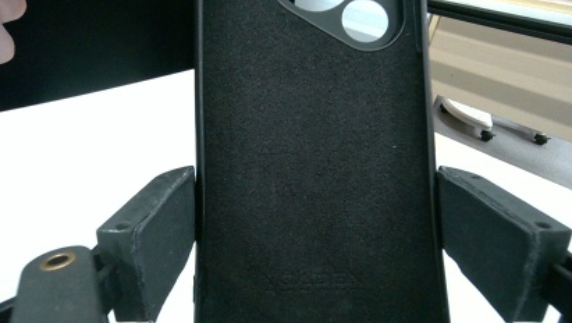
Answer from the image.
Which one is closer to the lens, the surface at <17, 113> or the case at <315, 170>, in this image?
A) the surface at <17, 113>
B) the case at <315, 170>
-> B) the case at <315, 170>
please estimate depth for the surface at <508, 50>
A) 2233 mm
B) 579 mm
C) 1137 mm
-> C) 1137 mm
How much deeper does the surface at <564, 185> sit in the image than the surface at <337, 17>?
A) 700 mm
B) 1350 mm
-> B) 1350 mm
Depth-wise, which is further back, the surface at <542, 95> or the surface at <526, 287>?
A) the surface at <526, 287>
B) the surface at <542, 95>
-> B) the surface at <542, 95>
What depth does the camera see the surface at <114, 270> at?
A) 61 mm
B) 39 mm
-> A) 61 mm
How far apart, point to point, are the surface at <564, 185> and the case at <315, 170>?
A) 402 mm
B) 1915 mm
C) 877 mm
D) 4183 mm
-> B) 1915 mm
